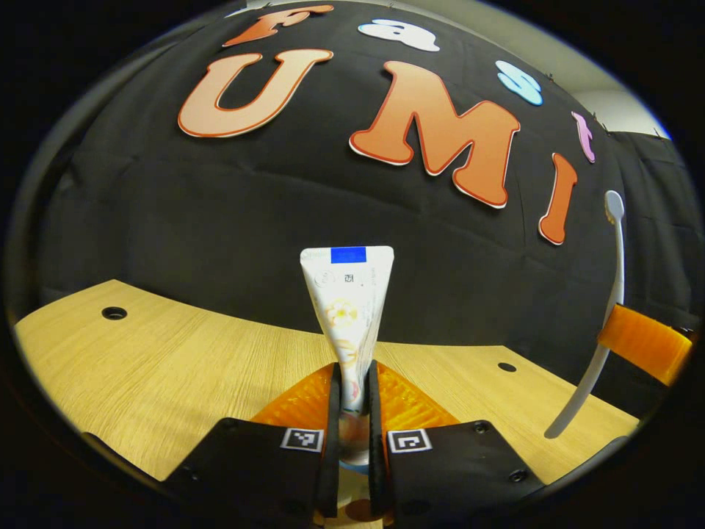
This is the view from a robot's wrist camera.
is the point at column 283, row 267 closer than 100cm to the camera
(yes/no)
yes
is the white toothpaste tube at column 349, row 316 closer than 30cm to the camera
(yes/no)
yes
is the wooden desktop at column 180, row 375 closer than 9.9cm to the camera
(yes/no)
no
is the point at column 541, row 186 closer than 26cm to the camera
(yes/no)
no
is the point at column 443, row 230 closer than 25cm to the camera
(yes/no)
no
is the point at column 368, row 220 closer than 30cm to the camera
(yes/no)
no
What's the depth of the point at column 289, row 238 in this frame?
44.2cm
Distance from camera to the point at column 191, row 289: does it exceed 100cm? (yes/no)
no
